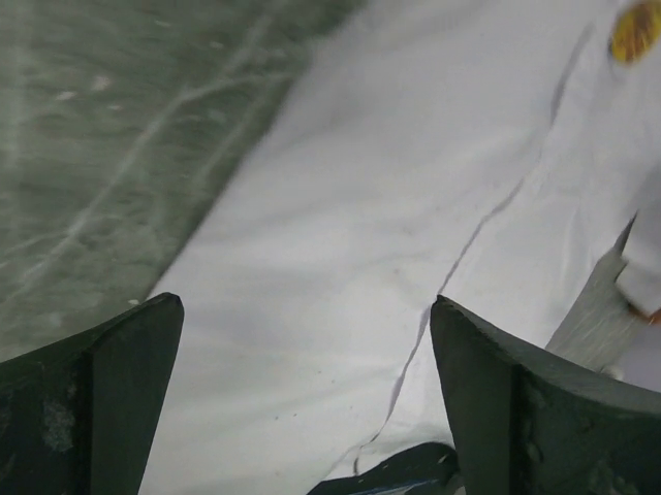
**How far must the arm move sideways so the gripper is aligned with the fabric at column 459, row 164? (in cm) Use a full sentence.**
Measured left/right from the fingertips, the fabric at column 459, row 164 sits 9 centimetres right.

**Tell me the along-axis distance from the gripper's tips to the fabric at column 459, row 164. (in cm) Use a full sentence.**
Counting only the direction the gripper points, the fabric at column 459, row 164 is ahead of the jaw tips by 14 centimetres.

